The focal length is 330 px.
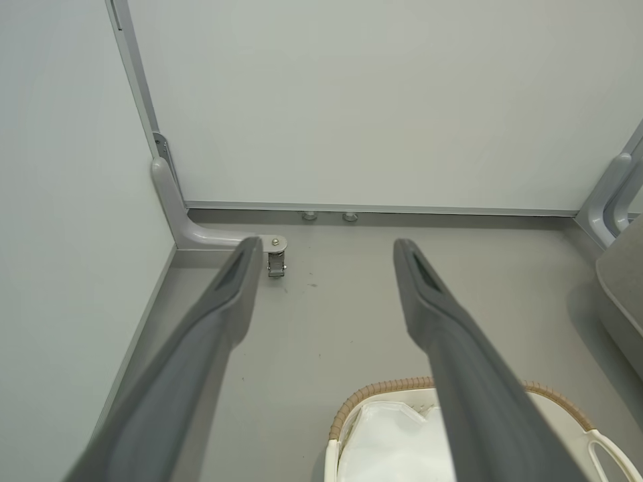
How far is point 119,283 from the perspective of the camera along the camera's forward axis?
0.420 meters

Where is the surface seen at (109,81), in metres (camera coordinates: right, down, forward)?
(-0.253, -0.191, 0.373)

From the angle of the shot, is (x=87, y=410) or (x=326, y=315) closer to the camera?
(x=87, y=410)

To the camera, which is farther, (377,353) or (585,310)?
(585,310)

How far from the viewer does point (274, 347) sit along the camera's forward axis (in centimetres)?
56.0

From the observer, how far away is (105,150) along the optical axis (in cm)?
37.4

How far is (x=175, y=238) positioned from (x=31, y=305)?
0.319 meters

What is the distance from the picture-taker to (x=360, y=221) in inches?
32.13

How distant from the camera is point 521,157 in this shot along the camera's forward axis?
66.6 cm

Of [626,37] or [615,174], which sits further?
[615,174]

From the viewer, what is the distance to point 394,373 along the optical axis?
53.9cm

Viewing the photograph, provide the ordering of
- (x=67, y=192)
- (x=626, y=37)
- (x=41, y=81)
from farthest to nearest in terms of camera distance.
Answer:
(x=626, y=37) → (x=67, y=192) → (x=41, y=81)

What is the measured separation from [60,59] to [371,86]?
43.8 cm

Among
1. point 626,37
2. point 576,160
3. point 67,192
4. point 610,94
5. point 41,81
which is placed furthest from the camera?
point 576,160

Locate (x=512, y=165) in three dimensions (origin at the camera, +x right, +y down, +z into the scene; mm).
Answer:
(402, -159, 679)

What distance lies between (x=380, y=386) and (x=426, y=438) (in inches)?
4.48

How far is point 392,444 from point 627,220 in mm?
786

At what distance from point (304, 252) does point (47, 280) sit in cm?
48.5

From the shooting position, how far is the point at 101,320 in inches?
15.08

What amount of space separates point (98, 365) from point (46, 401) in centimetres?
8.3

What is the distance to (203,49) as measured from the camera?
1.647ft

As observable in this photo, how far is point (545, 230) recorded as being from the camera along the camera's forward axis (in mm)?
829

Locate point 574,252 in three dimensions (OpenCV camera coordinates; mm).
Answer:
(606, 28, 773)
